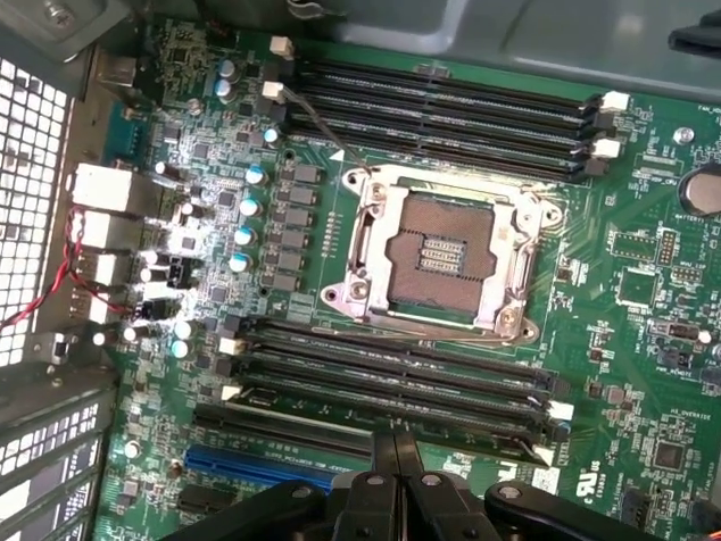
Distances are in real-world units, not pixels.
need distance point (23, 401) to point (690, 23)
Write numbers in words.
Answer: Two hundred eighty-three millimetres
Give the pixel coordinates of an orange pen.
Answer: No orange pen in view
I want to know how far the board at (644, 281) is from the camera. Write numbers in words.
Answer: Two hundred six millimetres
